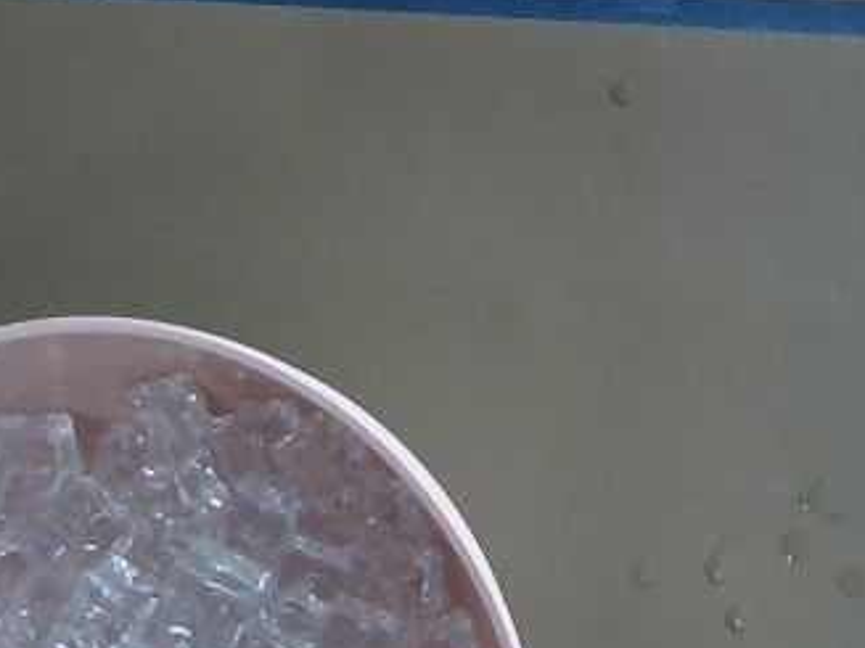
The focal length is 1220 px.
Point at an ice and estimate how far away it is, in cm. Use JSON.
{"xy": [22, 450], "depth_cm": 33.1}
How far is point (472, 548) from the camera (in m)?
0.267
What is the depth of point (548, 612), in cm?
34.9
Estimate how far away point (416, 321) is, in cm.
35.9
